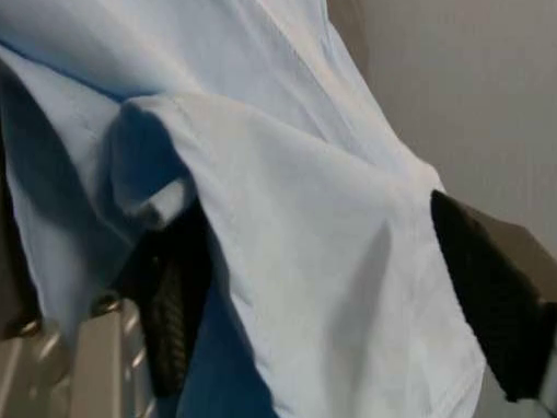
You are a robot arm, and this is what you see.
What's the 3D distance pixel 505,170 to pixel 444,132, in m? 0.104 m
Which lies at a shorter distance from the camera: pixel 502,200 or pixel 444,132? pixel 502,200
Pixel 526,103 is how far from the camera, in m? 0.519 m
Quick one: depth of pixel 502,113, in m? 0.535 m
Pixel 502,200 and pixel 526,103: distance, in m? 0.124 m
